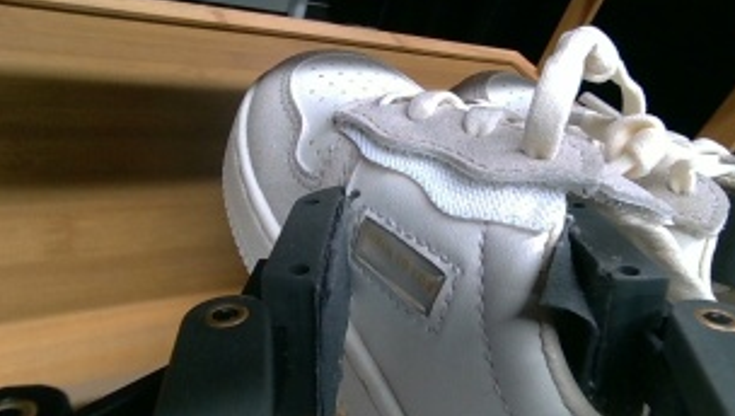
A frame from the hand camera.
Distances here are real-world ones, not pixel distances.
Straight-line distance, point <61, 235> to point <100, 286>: 0.9 inches.
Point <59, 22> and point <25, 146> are 3.9 inches apart.
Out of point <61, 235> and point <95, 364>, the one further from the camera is point <61, 235>.
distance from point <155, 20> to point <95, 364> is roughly 8.3 inches
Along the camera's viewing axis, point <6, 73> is 8.4 inches out.
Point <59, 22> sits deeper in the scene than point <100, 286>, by 4.0 inches.
